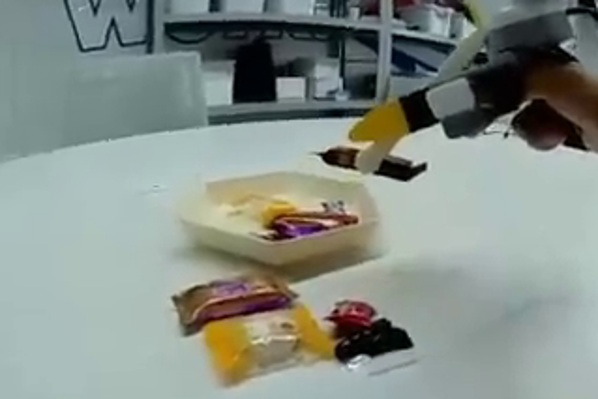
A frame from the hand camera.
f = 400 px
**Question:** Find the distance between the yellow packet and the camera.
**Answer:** 0.237 m

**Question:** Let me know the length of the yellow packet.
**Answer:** 0.075 m

